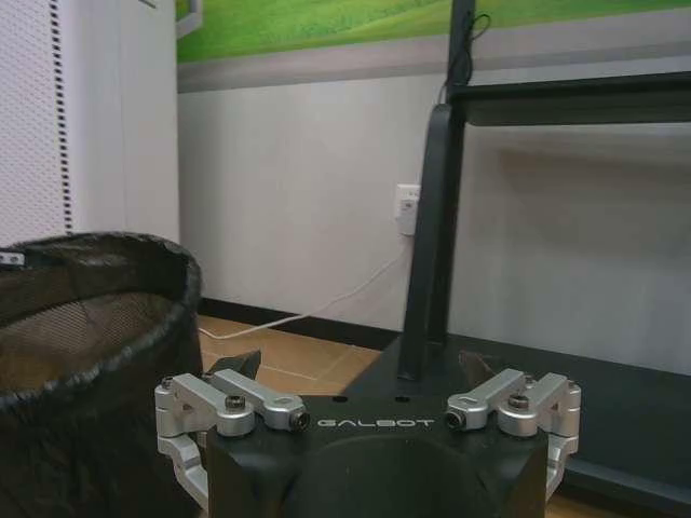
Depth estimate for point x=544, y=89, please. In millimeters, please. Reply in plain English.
Measured from the camera, point x=544, y=89 is 627 mm away.
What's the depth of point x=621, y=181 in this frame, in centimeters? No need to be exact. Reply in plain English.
Looking through the camera, point x=621, y=181 is about 85 cm away.
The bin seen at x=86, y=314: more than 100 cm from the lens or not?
no
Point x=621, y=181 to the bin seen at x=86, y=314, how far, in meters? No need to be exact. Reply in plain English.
The distance of point x=621, y=181 from the bin seen at x=86, y=314 is about 0.96 m.
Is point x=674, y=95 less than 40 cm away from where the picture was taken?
no
